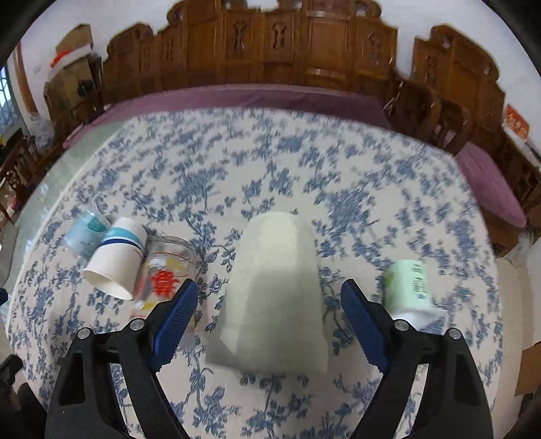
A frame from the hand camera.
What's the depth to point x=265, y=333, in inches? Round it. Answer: Estimated at 5 inches.
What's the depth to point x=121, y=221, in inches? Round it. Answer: Estimated at 8 inches.
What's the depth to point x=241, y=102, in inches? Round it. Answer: Estimated at 30 inches.
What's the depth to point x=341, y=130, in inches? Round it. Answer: Estimated at 16 inches.
